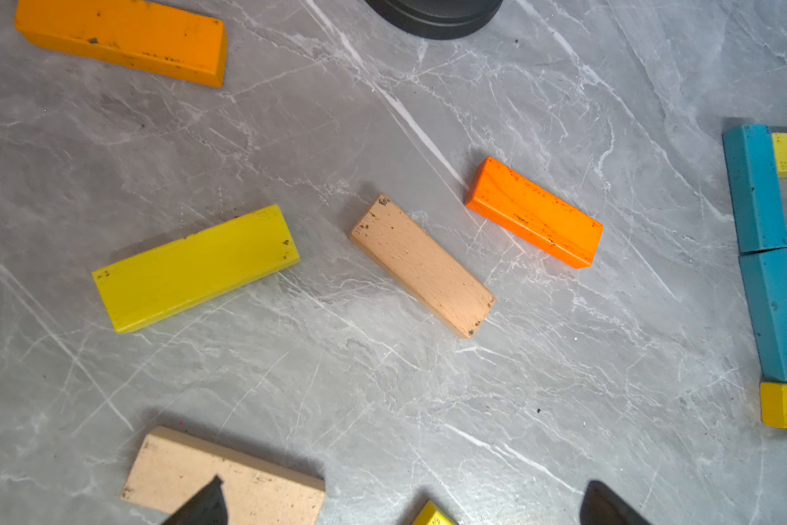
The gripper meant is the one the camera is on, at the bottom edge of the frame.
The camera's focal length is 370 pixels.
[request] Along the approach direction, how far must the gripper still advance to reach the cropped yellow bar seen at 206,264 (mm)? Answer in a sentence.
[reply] In the pointing direction, the distance still to close between the jaws and the cropped yellow bar seen at 206,264 is 105 millimeters.
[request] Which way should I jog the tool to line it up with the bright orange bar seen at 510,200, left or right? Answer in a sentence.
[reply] To bring the tool in line with the bright orange bar seen at 510,200, nudge it right.
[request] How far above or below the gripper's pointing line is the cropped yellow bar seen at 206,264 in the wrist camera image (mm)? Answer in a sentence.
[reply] Aligning the fingers with the cropped yellow bar seen at 206,264, as seen in the wrist camera, takes a vertical move of 19 millimeters up.
